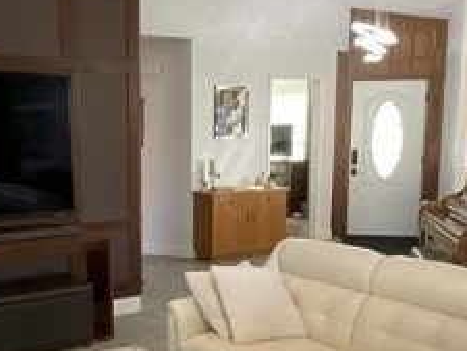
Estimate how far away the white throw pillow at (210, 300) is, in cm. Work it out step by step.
Edges: (194, 270), (219, 338)
Actual size: about 35.1 cm
Size in pixels = sqrt((219 - 194)^2 + (338 - 270)^2) = 72 px
Focal length: about 650 px
Distance from the camera = focal length * actual size / size in pixels = 650 * 35.1 / 72 = 316.9 cm
